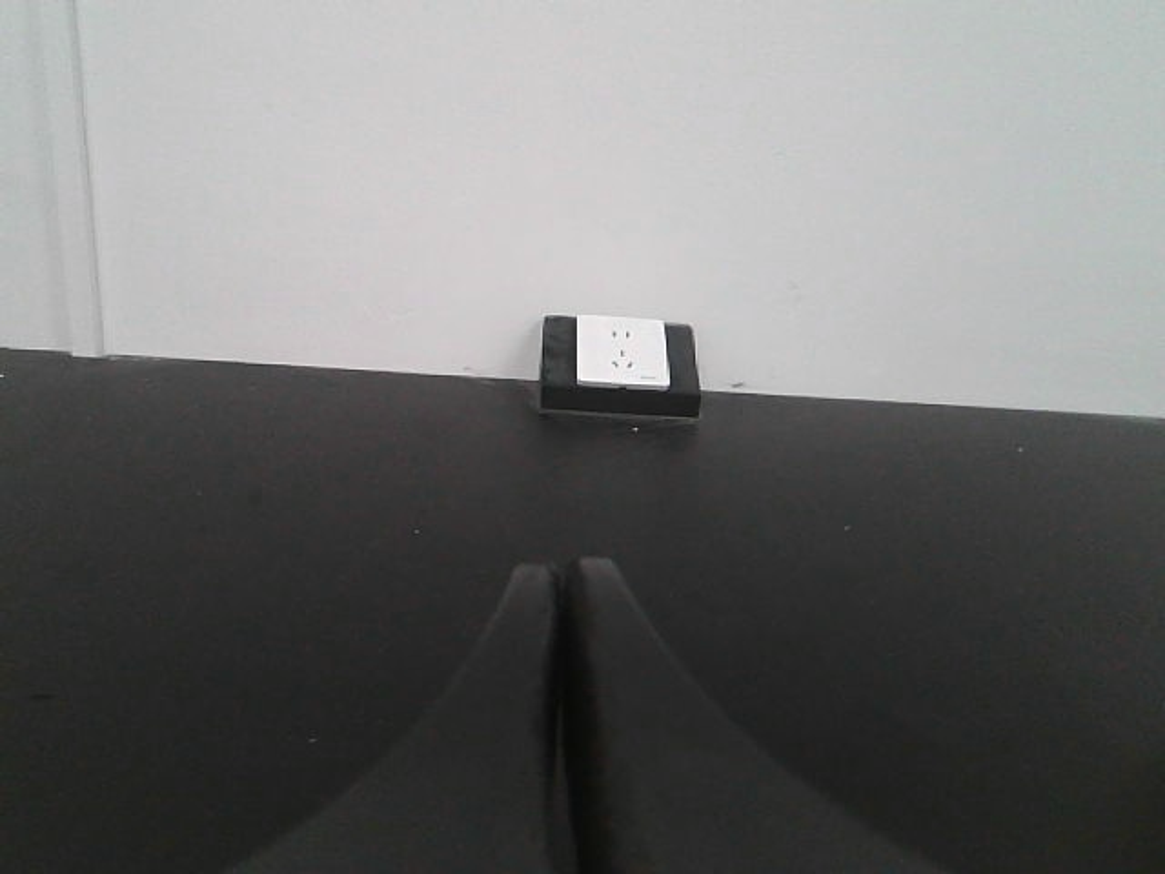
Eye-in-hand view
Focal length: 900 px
Input: How broad is the wall socket located at (621, 350)?
(1) 0.16 m
(2) 0.08 m
(3) 0.02 m
(4) 0.04 m
Output: 2
